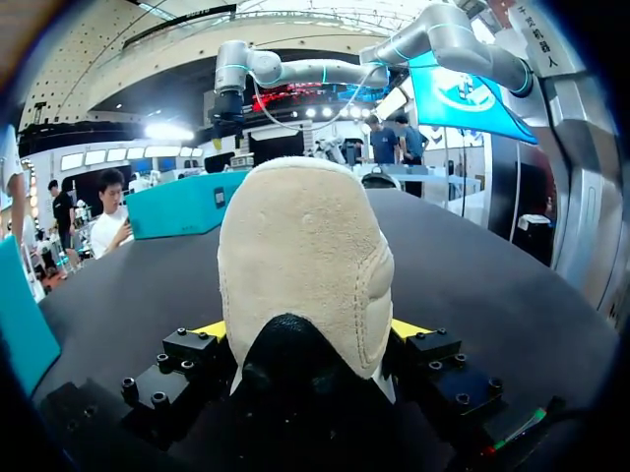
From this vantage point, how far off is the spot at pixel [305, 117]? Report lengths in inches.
Roughly 227.8 in
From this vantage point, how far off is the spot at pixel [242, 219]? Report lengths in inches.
Roughly 2.8 in
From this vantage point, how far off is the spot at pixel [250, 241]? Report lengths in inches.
Roughly 2.7 in
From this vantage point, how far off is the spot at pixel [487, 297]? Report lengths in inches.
Roughly 6.0 in
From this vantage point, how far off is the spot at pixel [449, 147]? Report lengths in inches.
Roughly 118.9 in
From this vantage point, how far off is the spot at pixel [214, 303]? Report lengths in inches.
Roughly 7.6 in
